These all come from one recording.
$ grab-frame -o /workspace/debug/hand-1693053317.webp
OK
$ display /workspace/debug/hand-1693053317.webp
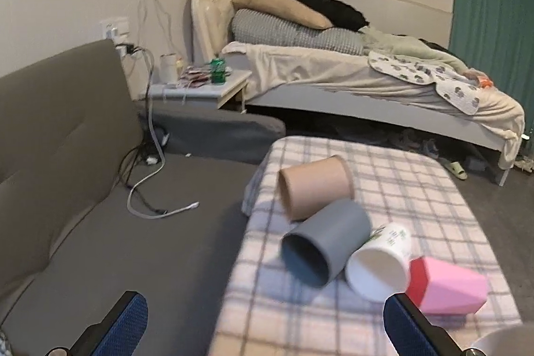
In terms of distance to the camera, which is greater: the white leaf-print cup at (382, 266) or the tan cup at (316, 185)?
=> the tan cup
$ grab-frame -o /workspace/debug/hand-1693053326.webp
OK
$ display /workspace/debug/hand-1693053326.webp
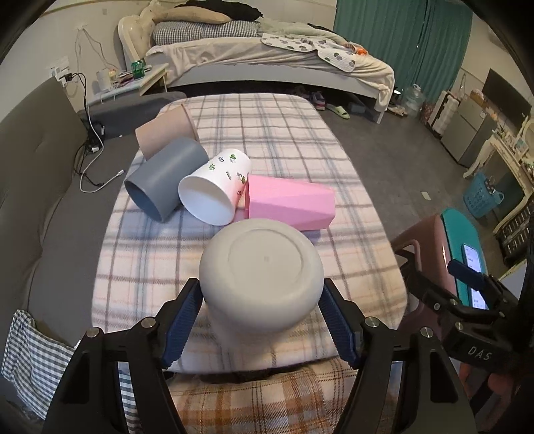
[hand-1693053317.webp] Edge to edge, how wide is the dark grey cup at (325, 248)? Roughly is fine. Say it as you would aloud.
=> six centimetres
